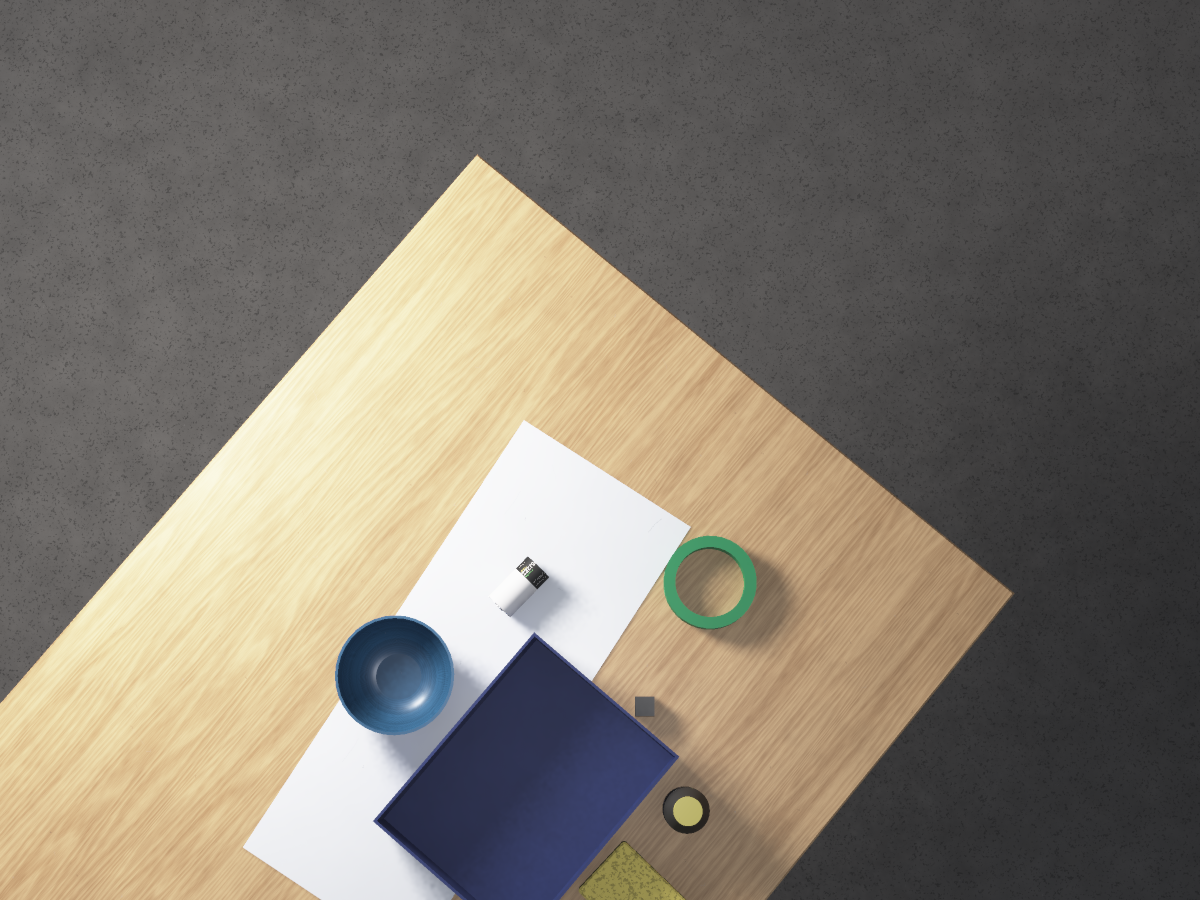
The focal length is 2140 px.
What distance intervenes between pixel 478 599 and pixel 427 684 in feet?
0.353

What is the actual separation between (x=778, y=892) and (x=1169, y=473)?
885mm

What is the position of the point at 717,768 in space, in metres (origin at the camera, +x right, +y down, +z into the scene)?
(0.127, 0.345, 2.314)

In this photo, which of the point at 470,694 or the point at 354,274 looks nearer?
the point at 470,694

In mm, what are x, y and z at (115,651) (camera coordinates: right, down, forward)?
(-529, 220, 2332)

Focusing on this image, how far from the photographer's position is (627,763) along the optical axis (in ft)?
7.580

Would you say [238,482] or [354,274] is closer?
[238,482]

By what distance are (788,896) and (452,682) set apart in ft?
3.709

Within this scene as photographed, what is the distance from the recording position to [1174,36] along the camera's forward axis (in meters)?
3.409

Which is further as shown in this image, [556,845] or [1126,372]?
[1126,372]

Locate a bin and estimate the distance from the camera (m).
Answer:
(526, 783), 2.307 m

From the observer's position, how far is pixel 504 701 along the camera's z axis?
2.320 m

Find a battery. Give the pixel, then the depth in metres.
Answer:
(518, 586), 2.307 metres

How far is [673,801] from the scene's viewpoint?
2231mm

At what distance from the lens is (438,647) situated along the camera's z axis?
2.303 meters

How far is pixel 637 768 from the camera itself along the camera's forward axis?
2.310m

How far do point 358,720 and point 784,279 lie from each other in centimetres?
133.6

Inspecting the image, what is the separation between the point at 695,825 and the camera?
2.227 metres

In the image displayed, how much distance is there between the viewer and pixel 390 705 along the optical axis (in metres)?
2.317
